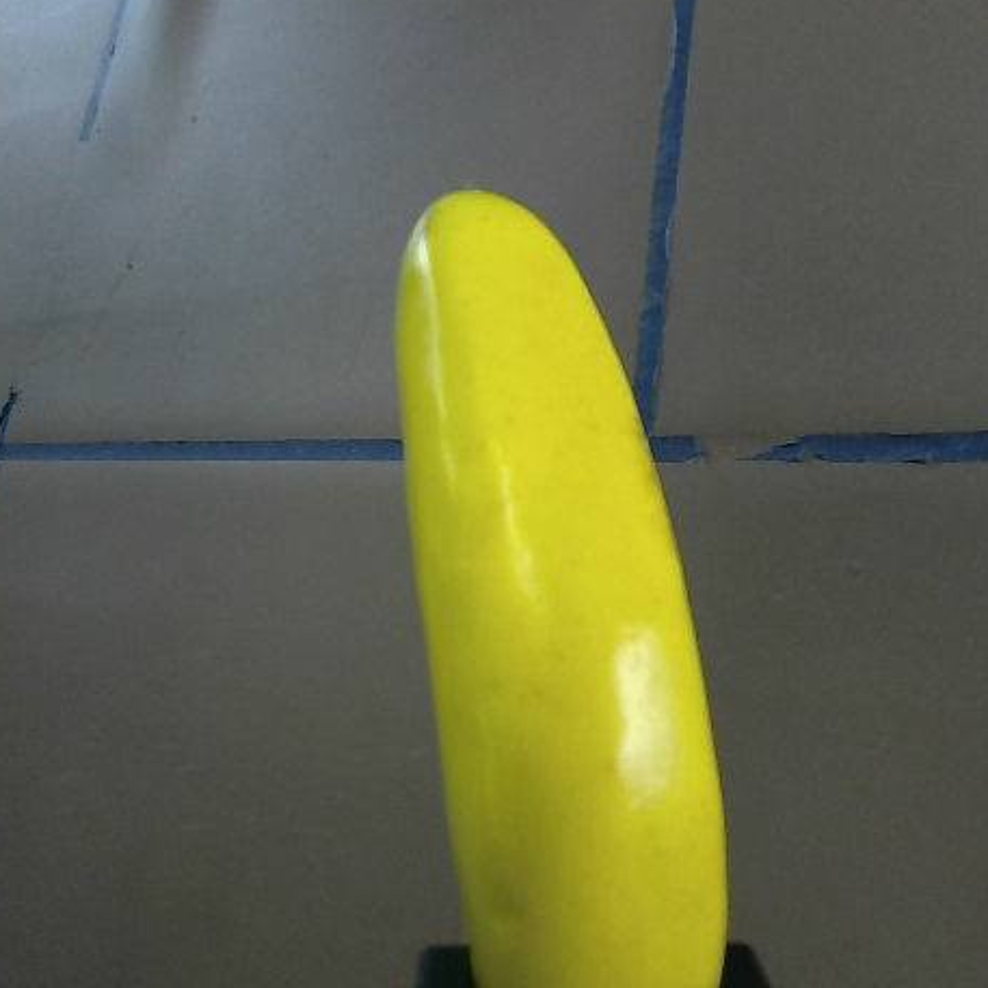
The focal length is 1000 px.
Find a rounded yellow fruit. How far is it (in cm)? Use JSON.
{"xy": [571, 708], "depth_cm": 12.4}
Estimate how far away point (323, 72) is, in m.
0.535
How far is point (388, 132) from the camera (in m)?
0.497
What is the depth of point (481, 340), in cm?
14.9
